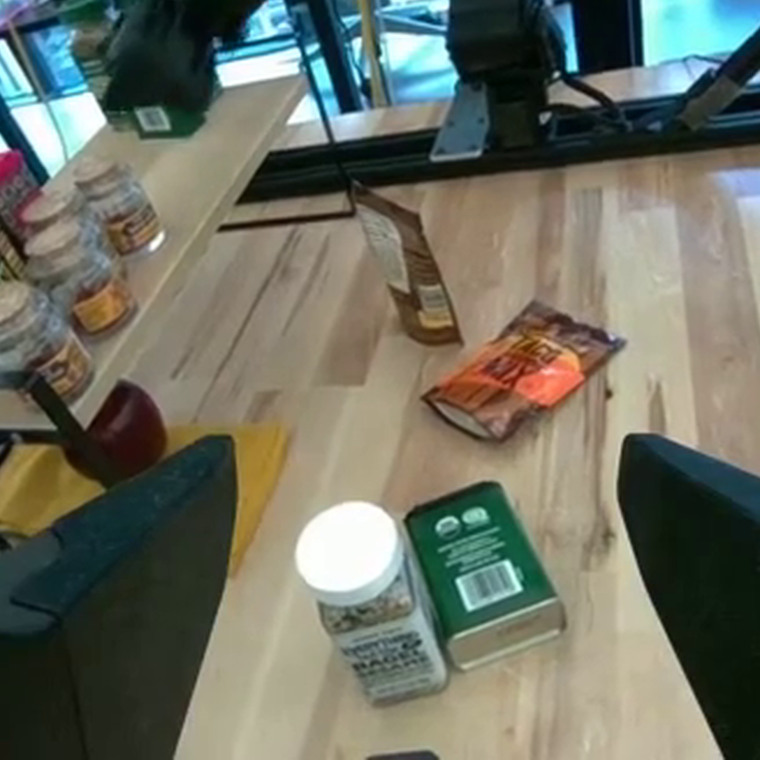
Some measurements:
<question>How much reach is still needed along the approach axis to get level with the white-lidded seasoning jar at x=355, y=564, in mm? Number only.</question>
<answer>166</answer>
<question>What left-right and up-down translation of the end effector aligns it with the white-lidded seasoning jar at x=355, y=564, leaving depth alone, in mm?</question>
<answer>left by 8 and down by 135</answer>
